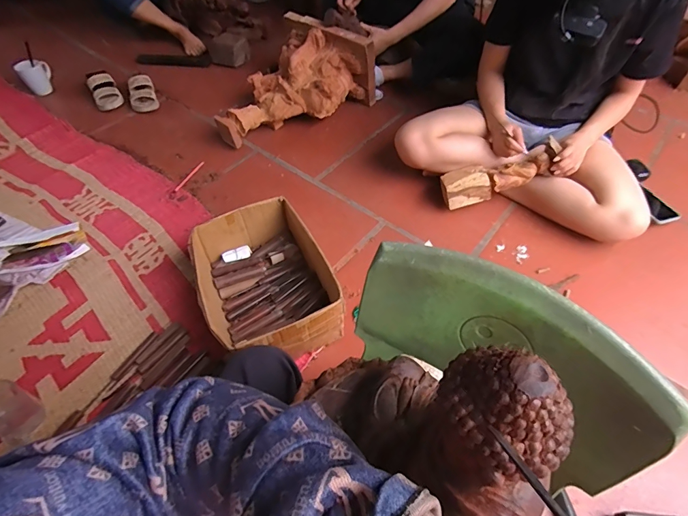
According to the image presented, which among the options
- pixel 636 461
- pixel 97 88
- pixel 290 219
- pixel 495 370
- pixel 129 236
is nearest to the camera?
pixel 495 370

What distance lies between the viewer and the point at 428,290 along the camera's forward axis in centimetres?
38.2

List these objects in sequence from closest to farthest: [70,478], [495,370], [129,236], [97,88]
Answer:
1. [495,370]
2. [70,478]
3. [129,236]
4. [97,88]

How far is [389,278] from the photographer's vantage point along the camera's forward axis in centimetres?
39.4

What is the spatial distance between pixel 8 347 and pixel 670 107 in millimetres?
1976

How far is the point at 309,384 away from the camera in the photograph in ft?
1.34

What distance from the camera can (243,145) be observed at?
1.19 meters

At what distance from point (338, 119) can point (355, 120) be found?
5.7 cm

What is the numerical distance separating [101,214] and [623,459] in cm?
117.3

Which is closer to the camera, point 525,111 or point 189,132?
point 525,111

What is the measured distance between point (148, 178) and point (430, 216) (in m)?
0.82

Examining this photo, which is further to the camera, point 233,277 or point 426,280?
point 233,277

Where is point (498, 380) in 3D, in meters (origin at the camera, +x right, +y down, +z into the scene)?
(0.061, 0.048, 0.150)

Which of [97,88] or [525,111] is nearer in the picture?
[525,111]

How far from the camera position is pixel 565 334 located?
0.32 m

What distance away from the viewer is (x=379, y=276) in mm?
397

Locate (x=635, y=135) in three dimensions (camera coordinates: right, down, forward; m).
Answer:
(0.888, -0.375, 1.164)

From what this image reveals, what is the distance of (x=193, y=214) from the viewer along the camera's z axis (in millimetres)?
1035

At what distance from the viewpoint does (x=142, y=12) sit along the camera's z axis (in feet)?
4.73

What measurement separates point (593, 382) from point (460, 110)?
901 mm

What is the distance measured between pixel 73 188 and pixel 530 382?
1.29 meters

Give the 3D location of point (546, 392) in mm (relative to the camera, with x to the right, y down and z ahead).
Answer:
(76, 50, 143)

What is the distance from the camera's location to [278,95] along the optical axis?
3.876 feet
